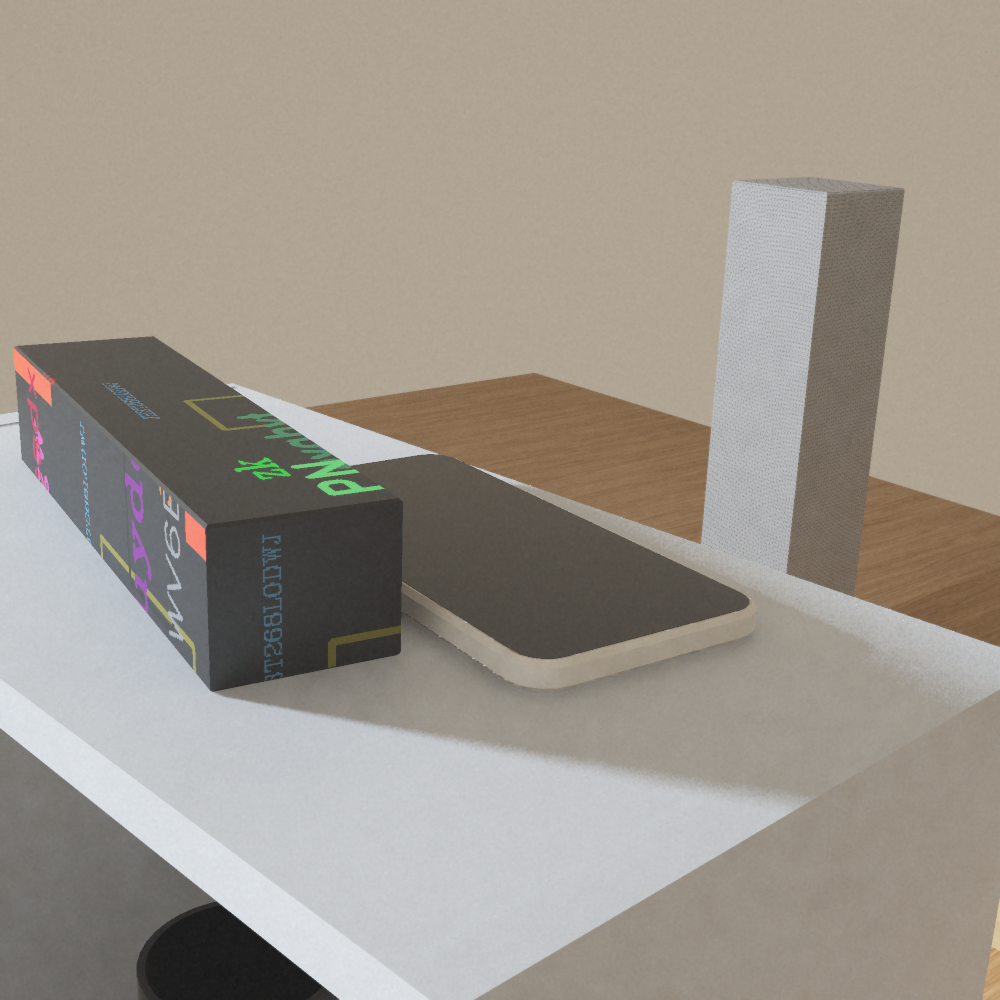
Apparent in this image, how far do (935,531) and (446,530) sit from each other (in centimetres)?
468.0

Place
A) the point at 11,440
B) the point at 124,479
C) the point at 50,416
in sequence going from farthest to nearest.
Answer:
the point at 11,440
the point at 50,416
the point at 124,479

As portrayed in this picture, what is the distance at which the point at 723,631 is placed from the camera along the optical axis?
345 millimetres

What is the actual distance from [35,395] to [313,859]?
239mm

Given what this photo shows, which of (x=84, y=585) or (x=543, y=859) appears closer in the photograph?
(x=543, y=859)

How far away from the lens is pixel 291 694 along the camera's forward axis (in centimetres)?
31.4

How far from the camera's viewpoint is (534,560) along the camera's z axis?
1.237 ft

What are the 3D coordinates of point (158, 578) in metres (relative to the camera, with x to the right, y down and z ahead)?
(-0.083, 0.019, 0.338)

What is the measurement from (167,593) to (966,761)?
192 millimetres

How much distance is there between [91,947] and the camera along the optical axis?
601 mm

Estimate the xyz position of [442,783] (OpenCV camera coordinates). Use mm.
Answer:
(-12, 57, 279)

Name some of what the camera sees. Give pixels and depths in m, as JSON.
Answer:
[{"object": "phone", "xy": [543, 581], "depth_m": 0.363}]

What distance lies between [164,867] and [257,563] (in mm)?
356

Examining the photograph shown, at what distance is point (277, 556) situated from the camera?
1.020ft

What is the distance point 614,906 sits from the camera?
0.789 ft

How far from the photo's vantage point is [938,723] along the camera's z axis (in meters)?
0.311

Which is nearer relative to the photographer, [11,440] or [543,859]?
[543,859]

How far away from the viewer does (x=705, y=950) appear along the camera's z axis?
263 millimetres
